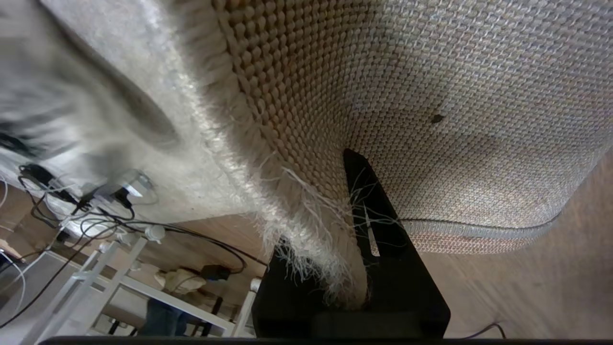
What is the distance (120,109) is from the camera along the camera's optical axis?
1.447 ft

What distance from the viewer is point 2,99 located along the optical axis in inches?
20.12

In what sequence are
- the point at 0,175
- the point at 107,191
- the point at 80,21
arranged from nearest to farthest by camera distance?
the point at 80,21 < the point at 107,191 < the point at 0,175

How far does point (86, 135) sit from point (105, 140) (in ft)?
0.121

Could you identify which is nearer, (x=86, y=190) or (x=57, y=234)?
(x=86, y=190)

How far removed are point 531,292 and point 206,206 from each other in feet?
1.991

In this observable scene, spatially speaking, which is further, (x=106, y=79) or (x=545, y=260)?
(x=545, y=260)

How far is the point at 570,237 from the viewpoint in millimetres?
383

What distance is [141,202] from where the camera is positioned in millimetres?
685

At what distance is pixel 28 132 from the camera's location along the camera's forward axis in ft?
1.933

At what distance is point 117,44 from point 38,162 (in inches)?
22.18

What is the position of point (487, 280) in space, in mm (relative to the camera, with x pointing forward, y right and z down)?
(543, 315, 184)

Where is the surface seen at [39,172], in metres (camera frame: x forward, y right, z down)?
(0.729, -0.633, -0.008)

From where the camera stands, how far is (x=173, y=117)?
427mm

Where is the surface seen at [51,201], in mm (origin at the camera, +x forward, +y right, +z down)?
(809, -674, 69)

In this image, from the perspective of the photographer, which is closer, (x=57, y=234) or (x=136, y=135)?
(x=136, y=135)

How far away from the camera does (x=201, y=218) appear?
68.0 cm

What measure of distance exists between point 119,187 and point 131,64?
0.332m

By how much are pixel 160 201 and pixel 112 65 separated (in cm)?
36.0

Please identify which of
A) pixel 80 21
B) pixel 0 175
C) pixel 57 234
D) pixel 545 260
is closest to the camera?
pixel 80 21

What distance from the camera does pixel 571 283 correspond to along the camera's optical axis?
484 millimetres

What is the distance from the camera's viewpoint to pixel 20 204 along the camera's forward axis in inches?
35.18

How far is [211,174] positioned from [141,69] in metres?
0.206
